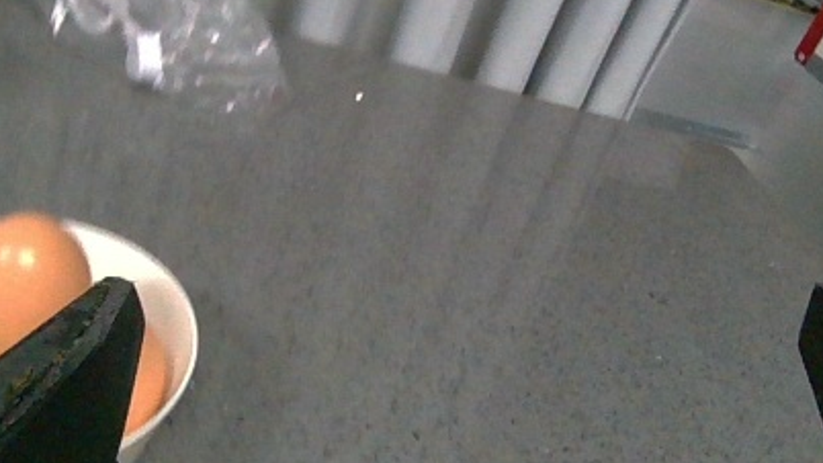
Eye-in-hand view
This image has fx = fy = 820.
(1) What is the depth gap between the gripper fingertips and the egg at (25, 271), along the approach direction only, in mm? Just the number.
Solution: 130
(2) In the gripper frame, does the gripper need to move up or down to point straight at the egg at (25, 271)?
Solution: down
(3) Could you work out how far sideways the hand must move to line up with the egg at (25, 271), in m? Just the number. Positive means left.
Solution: +0.129
